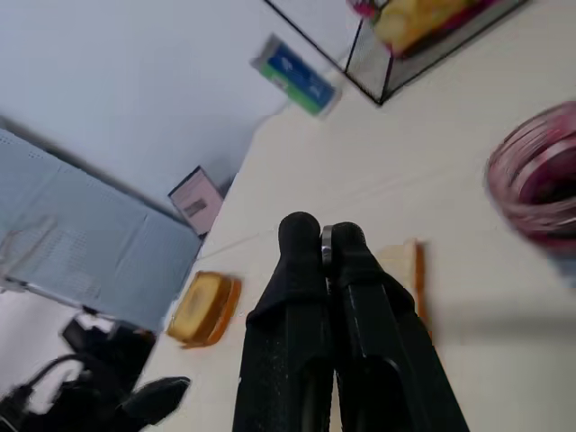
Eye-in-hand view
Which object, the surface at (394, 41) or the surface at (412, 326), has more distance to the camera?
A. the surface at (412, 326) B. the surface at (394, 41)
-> B.
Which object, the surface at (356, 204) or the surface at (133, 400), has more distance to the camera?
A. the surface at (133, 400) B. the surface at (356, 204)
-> B.
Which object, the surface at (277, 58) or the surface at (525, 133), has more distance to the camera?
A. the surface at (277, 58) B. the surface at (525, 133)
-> A.
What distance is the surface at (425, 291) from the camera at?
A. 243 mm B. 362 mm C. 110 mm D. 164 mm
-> A.
